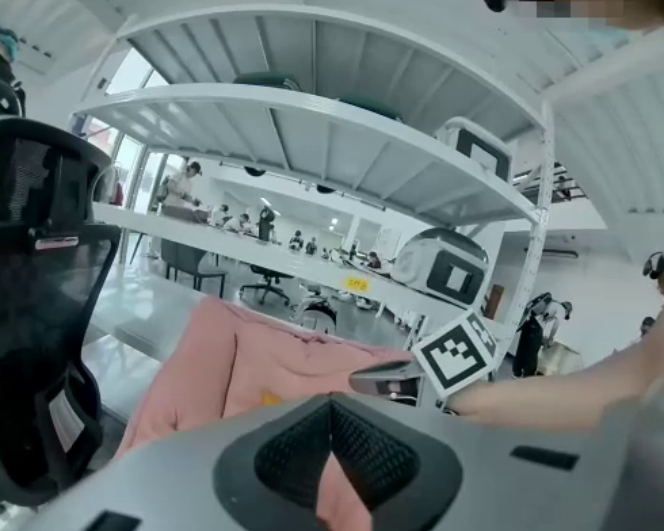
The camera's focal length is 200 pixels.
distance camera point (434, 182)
702mm

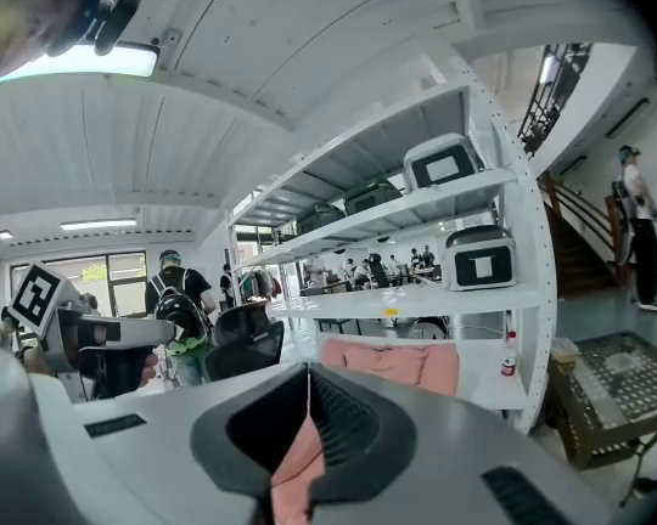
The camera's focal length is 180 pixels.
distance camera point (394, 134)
850mm

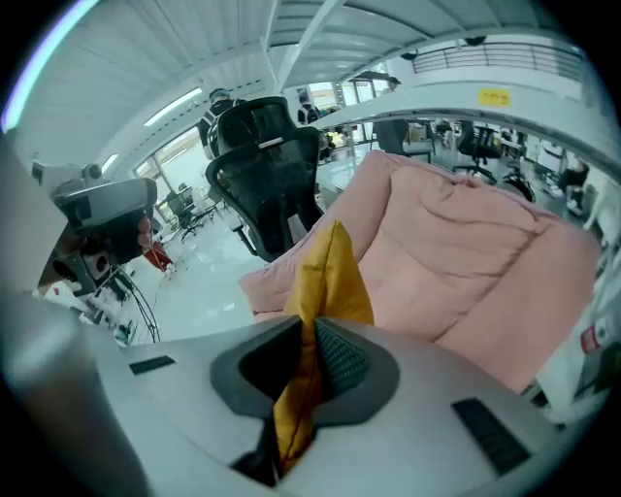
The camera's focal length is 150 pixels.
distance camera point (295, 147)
543mm

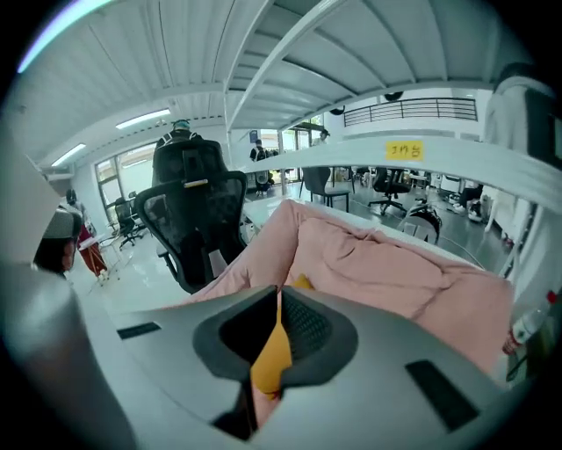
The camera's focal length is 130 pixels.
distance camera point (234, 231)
735mm

